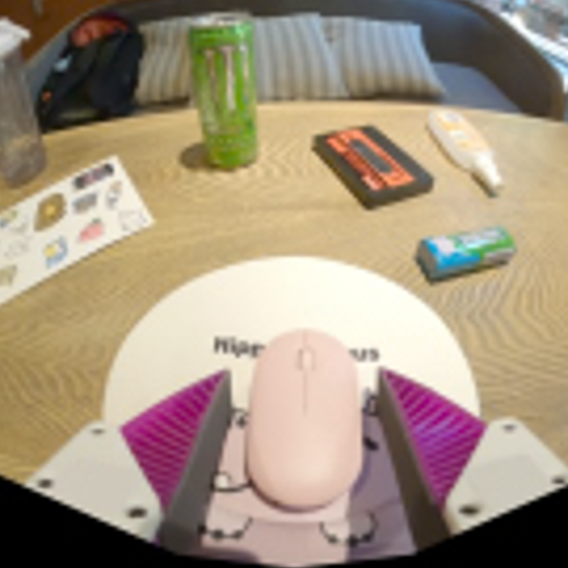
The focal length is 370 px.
whether the spot at pixel [31, 90] is farther from the viewer than the spot at pixel [502, 279]
1) Yes 2) No

1)

The spot at pixel [565, 216] or the spot at pixel [212, 410]: which one is nearer the camera?
1) the spot at pixel [212, 410] 2) the spot at pixel [565, 216]

1)

Checking: how far is the spot at pixel [355, 86] from my camera right now?
1) 26.9 cm 2) 98.7 cm 3) 189.0 cm 4) 51.5 cm

2)

Which one is more in the foreground, the spot at pixel [557, 359] or the spot at pixel [292, 183]?
1) the spot at pixel [292, 183] 2) the spot at pixel [557, 359]

2)

